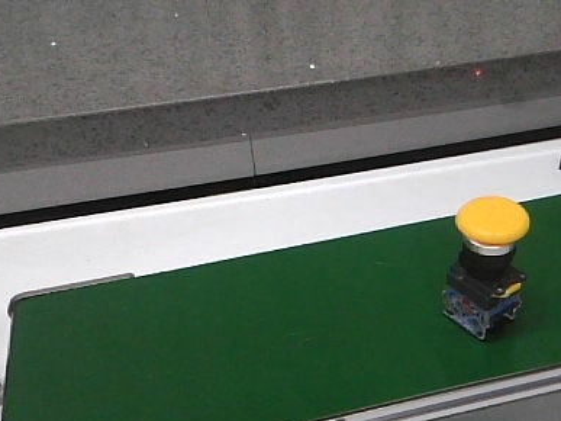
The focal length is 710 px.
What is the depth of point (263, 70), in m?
0.616
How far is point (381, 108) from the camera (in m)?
0.627
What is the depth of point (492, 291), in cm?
38.5
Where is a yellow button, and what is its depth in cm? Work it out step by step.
Pixel: (495, 221)
Opposite edges: (455, 220), (528, 220)
Size in pixels = 528 - 455 = 73 px
True size ≈ 3.7 cm
Depth = focal length × true size / size in pixels = 710 × 3.7 / 73 = 36.0 cm
